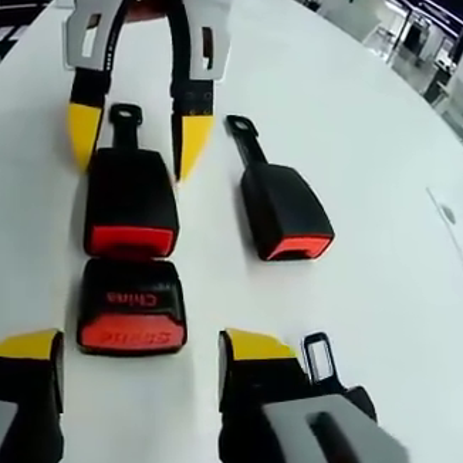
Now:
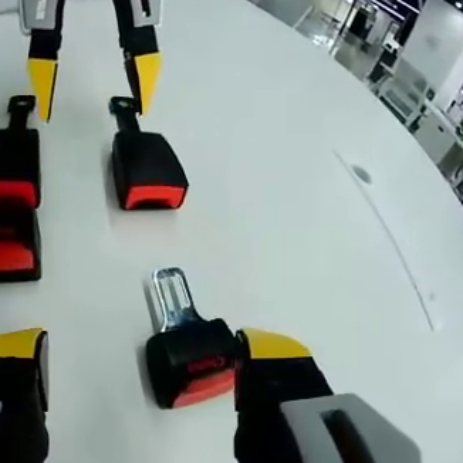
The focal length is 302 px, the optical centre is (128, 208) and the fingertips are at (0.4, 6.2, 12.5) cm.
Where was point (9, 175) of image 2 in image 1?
[136, 210]
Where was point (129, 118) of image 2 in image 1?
[253, 145]
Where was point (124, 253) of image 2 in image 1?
[261, 311]
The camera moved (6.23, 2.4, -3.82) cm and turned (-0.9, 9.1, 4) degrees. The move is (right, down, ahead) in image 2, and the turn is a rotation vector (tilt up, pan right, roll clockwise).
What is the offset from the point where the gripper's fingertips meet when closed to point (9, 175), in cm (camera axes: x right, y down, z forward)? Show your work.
Same point in image 1: (136, 210)
Lens distortion: too large to triangulate
Depth ≈ 18.9 cm
Right of the camera ≈ -7.9 cm
Down from the camera ≈ -2.2 cm
From the fingertips = (right, down, depth) - fingertips = (-7.9, -2.2, 18.9) - (0.4, 6.2, 12.5) = (-8.3, -8.4, 6.4) cm
Between the fingers? no
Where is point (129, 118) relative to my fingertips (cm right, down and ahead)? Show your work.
Same point in image 1: (253, 145)
Lens distortion: too large to triangulate
Depth ≈ 28.8 cm
Right of the camera ≈ 0.1 cm
Down from the camera ≈ -8.8 cm
From the fingertips = (right, down, depth) - fingertips = (0.1, -8.8, 28.8) - (0.4, 6.2, 12.5) = (-0.3, -15.0, 16.3) cm
Between the fingers? no
